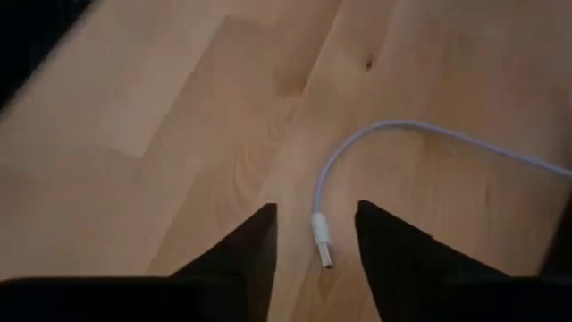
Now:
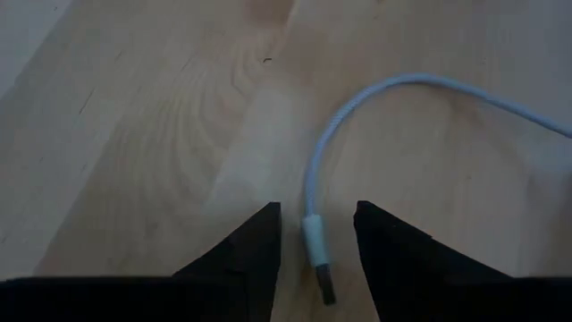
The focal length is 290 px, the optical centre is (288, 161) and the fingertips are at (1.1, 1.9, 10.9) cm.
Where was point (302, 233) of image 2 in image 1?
[314, 225]
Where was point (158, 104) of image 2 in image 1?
[224, 152]
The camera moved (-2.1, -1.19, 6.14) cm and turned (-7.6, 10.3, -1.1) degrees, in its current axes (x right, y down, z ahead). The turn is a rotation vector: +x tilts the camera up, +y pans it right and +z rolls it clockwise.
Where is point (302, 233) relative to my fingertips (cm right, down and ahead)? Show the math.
In image 1: (314, 225)
Lens distortion: small
Without the rotation = (314, 225) rotated by (7.6, -10.3, 1.1) degrees = (261, 185)
Parallax in y = 185 - 233 = -48 px
Pixels from centre = 185 - 161 = 24 px
Depth = (focal length * move down - pixels from centre * move ahead) / parallax = (290 * (-1.19) - 24 * 6.14) / (-48) = (-345.1 - 147.36) / (-48) = -492.46 / (-48) = 10.3 cm
Right of the camera = (x - centre x) * depth / focal length = (302 - 288) * 10.3 / 290 = 0.5 cm
Down from the camera = (y - centre y) * depth / focal length = (233 - 161) * 10.3 / 290 = 2.6 cm
Offset = (right, down, depth) - fingertips = (0.5, 2.6, 10.3) - (1.1, 1.9, 10.9) = (-0.6, 0.7, -0.6) cm
Would the fingertips close on that exact spot? yes
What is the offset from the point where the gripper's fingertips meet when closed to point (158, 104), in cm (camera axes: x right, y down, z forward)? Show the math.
In image 1: (224, 152)
Lens distortion: small, but there's too little parallax to triangulate reliably
Estimated depth ~ 11.3 cm
Right of the camera = (x - centre x) * depth / focal length = (158 - 288) * 11.3 / 290 = -5.1 cm
Down from the camera = (y - centre y) * depth / focal length = (104 - 161) * 11.3 / 290 = -2.2 cm
Offset = (right, down, depth) - fingertips = (-5.1, -2.2, 11.3) - (1.1, 1.9, 10.9) = (-6.2, -4.1, 0.4) cm
Would the fingertips close on that exact spot? no
